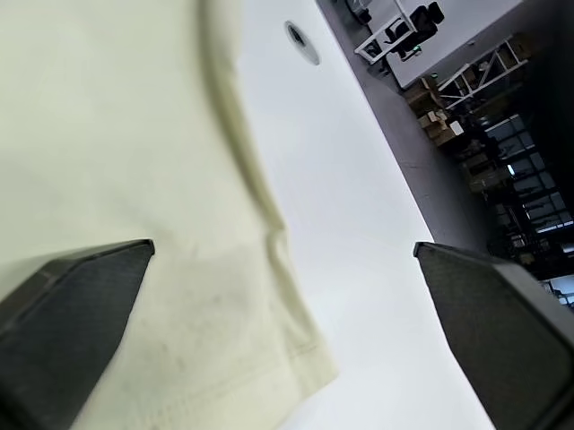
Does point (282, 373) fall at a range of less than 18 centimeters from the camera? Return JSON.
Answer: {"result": true}
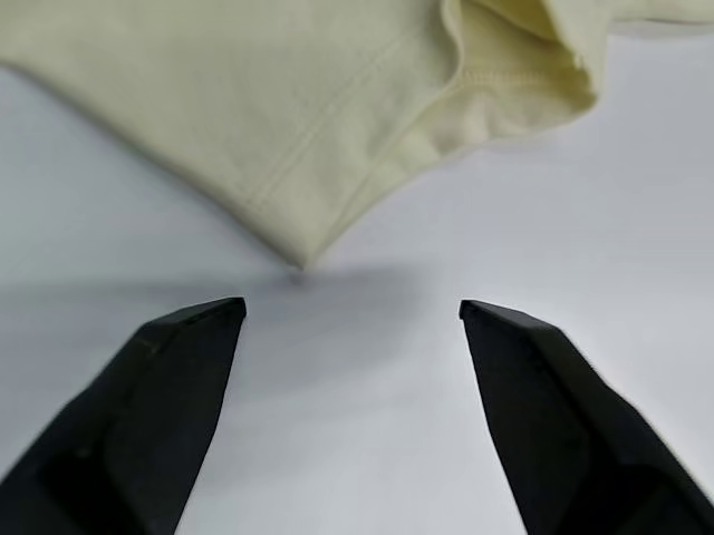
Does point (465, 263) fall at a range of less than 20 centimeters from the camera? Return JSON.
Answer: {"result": true}
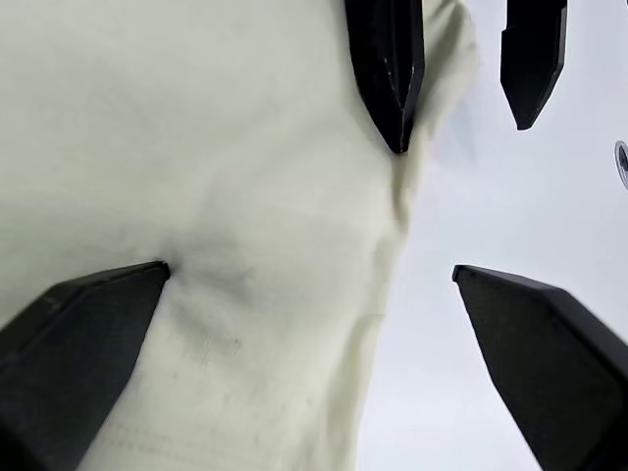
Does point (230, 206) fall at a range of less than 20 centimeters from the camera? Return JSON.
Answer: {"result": true}
